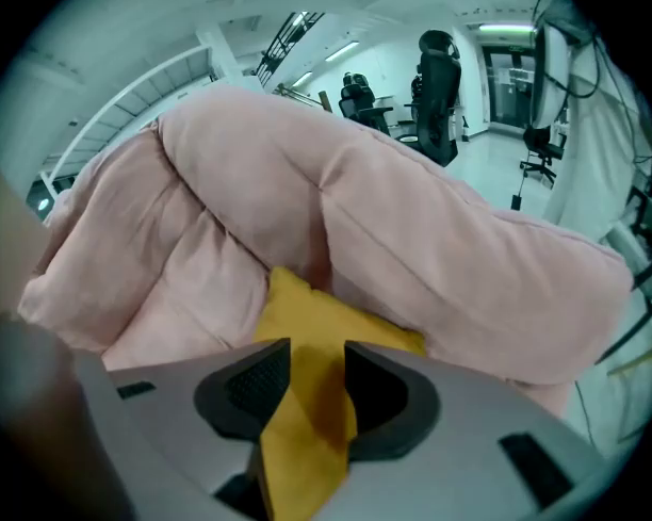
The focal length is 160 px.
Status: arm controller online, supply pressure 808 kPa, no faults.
**Question:** The puffy backrest near (434, 238) and the surface at (353, 271): which of them is farther from the lens?
**Answer:** surface at (353, 271)

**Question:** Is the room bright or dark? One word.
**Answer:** Bright

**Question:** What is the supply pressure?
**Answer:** 808 kPa

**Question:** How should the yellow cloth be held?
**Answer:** Grip it gently but firmly so the soft fabric doesn't slip or tear.

**Question:** Is it the case that the surface at (467, 225) is closer to the camera than the surface at (248, 188)? (yes/no)
**Answer:** Yes

**Question:** What's the depth to the surface at (401, 228)? I need it in centimeters. Just the number.
**Answer:** 12.8

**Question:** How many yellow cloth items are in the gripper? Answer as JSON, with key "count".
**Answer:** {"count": 1}

**Question:** How much distance separates the camera from the surface at (198, 160)? I need it in centimeters. Just the number.
**Answer:** 15.2

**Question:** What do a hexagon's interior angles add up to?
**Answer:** The interior angles of a hexagon add up to 720 degrees.

